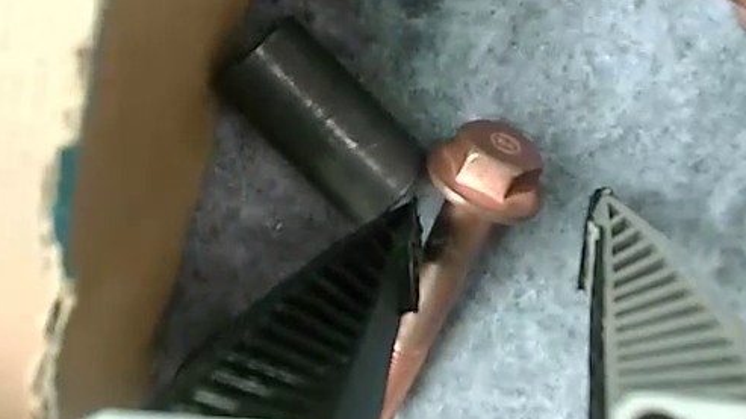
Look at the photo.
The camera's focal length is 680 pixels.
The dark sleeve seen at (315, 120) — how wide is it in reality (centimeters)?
About 1.7 centimeters across.
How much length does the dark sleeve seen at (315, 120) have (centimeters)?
Maybe 3.4 centimeters.
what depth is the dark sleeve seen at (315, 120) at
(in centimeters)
Roughly 11.2 centimeters.
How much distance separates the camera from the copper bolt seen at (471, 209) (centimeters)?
Depth: 11.5 centimeters.
